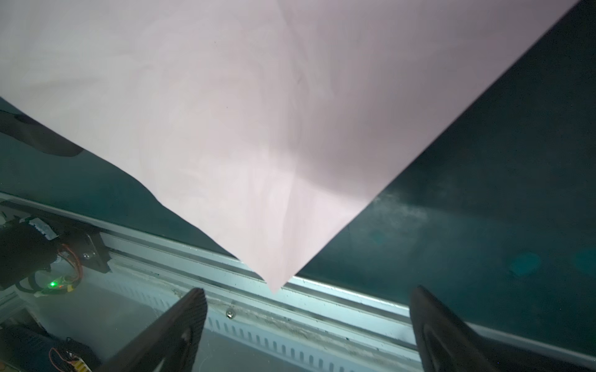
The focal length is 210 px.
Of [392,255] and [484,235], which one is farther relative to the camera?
[392,255]

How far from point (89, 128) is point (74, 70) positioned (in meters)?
0.047

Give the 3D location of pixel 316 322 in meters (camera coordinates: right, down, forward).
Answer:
(0.012, 0.131, 0.205)

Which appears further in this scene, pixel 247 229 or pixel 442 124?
pixel 247 229

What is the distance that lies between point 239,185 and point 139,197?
12.6 centimetres

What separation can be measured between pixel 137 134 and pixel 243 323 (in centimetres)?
21.6

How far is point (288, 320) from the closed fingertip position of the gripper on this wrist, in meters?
0.149

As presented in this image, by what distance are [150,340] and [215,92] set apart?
5.03 inches

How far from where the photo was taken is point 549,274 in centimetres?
12.3

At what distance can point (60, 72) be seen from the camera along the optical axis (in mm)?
175

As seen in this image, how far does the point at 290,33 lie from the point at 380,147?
0.079 meters

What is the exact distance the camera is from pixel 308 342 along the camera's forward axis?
0.717 feet

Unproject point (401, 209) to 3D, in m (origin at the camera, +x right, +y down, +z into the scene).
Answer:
(0.063, 0.018, 0.135)

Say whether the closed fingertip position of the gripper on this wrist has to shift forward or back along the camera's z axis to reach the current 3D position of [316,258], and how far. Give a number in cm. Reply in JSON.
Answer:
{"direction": "forward", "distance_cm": 7.8}

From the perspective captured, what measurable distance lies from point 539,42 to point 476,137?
1.62 inches

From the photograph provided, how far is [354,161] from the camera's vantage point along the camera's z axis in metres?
0.132

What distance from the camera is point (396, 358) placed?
0.622ft

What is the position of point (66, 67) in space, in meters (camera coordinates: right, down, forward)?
(-0.195, -0.087, 0.171)

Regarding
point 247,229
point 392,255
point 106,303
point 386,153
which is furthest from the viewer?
point 106,303

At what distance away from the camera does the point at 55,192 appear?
0.264 m

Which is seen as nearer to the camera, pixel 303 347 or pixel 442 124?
pixel 442 124

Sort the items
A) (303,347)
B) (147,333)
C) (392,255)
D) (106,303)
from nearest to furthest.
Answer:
1. (147,333)
2. (392,255)
3. (303,347)
4. (106,303)

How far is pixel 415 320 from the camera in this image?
0.090 meters

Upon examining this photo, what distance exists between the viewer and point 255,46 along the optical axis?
122 mm

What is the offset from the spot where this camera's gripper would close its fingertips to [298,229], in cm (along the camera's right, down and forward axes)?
(-0.3, -1.4, 7.2)

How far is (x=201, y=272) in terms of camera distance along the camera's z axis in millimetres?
232

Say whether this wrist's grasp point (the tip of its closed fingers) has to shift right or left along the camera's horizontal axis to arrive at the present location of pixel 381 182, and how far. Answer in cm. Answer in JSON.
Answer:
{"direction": "right", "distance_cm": 5.1}
